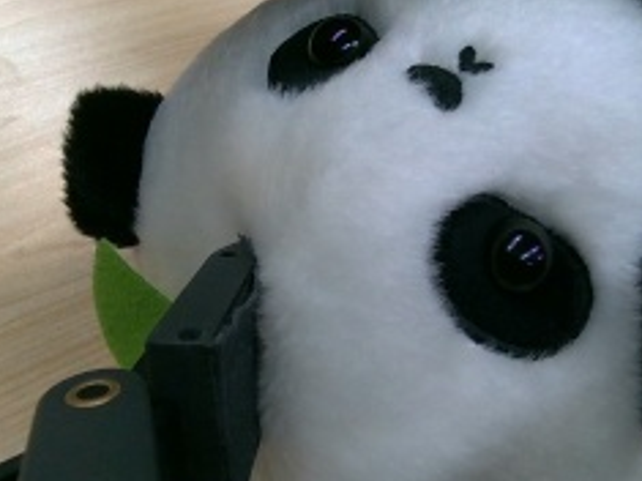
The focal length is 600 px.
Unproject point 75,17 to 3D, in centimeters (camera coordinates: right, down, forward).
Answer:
(-10.2, -9.3, 26.5)

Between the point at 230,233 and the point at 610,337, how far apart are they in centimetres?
5.8

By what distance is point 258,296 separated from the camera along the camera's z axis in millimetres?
83

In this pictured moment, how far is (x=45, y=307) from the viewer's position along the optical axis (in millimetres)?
173

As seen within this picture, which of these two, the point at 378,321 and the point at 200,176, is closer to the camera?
the point at 378,321

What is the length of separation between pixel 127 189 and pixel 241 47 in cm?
3.2

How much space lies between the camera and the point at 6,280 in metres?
0.178

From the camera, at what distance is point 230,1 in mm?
289

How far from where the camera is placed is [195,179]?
99 millimetres

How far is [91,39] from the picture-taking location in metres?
0.257

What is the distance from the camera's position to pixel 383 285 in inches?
2.94

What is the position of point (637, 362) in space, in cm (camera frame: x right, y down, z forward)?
(4.3, 1.7, 7.6)

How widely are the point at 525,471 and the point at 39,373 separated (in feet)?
0.434

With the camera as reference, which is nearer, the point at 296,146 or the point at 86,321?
the point at 296,146

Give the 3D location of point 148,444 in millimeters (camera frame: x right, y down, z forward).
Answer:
(-17, 21, 61)

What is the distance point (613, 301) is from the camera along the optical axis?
7.7 cm

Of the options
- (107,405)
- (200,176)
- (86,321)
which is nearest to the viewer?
(107,405)

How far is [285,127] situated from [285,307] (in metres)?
0.025

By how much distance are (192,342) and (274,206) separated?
0.94 inches

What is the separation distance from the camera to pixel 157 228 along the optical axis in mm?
106

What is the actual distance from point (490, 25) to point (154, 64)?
197mm

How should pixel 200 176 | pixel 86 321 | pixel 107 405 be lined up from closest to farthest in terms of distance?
pixel 107 405
pixel 200 176
pixel 86 321

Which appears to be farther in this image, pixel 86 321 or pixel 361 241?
pixel 86 321
